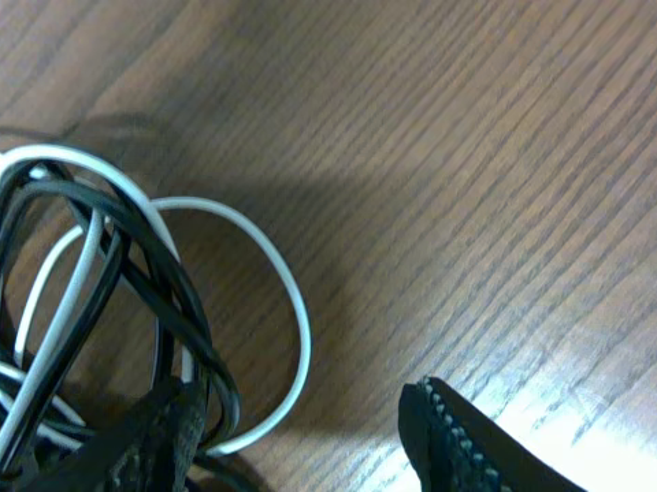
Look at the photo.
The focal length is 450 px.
How much distance separates the camera from point (73, 142)? No need to be exact.
Point (73, 142) sits about 15 cm away.

what depth is point (315, 446) at
No need to be exact.
Roughly 14 cm from the viewpoint.

How far off is point (579, 38) from whoever took this picture? No need to be exact.
Roughly 14 cm from the viewpoint.

Quick one: depth of point (571, 407)? No need to be exact.
It's 13 cm away.

